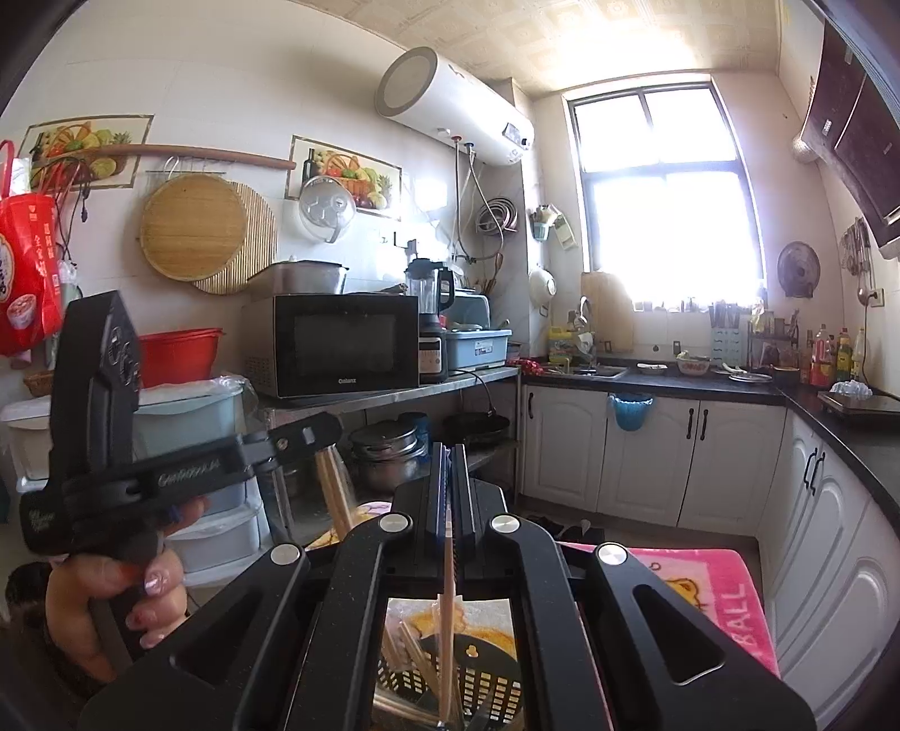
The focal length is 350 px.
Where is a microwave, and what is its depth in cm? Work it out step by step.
Pixel: (301, 343)
Opposite edges: (328, 294), (329, 394)
Apparent span = sqrt((329 - 328)**2 + (394 - 294)**2) = 100 px
Physical span ~ 25.2 cm
Distance = focal length * physical span / apparent span = 350 * 25.2 / 100 = 88.2 cm
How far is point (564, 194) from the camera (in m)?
1.906
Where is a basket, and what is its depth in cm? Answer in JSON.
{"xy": [179, 356], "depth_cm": 61.6}
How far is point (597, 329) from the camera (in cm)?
182.3
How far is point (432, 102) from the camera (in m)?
1.157
